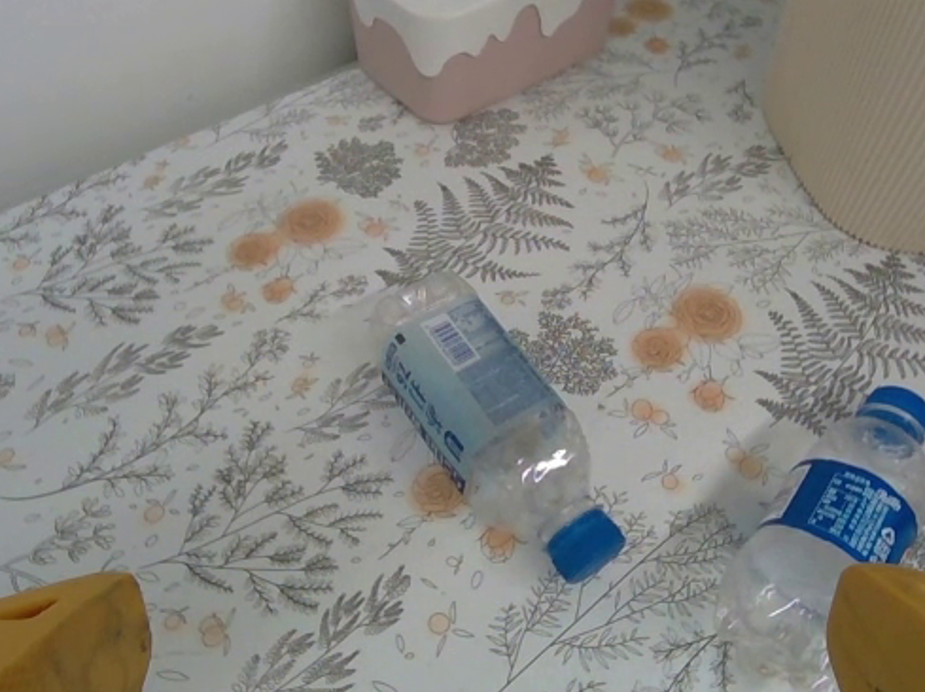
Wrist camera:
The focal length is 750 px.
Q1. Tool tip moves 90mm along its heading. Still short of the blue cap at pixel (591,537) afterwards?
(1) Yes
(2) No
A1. 1

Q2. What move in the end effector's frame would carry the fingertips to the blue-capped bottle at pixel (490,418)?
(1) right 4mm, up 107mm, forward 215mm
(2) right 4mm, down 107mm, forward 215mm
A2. 2

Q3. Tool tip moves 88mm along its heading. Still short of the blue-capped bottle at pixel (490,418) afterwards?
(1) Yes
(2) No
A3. 1

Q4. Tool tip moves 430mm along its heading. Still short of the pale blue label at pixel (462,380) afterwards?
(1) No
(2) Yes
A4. 1

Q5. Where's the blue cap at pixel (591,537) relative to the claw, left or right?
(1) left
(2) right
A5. 2

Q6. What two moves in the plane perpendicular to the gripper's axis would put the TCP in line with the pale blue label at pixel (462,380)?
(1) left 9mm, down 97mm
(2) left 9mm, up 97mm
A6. 1

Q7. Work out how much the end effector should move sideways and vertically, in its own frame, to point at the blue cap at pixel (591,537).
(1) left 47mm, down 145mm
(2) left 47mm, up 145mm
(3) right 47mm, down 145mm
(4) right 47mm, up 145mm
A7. 3

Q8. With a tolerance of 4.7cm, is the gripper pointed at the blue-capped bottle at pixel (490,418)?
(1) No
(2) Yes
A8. 1

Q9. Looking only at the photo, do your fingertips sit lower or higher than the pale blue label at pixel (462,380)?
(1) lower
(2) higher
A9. 1

